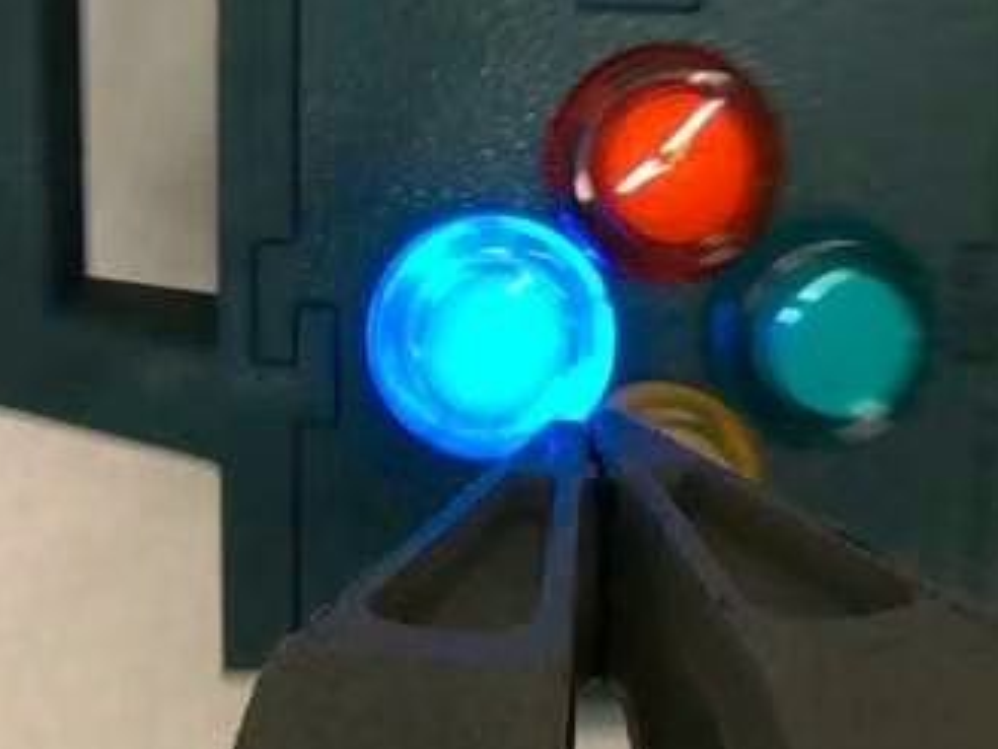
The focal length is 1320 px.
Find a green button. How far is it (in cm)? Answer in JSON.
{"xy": [841, 333], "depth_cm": 17.8}
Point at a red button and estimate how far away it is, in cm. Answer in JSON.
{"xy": [661, 135], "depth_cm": 17.1}
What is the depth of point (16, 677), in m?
0.27
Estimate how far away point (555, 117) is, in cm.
17.6
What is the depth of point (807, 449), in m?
0.19
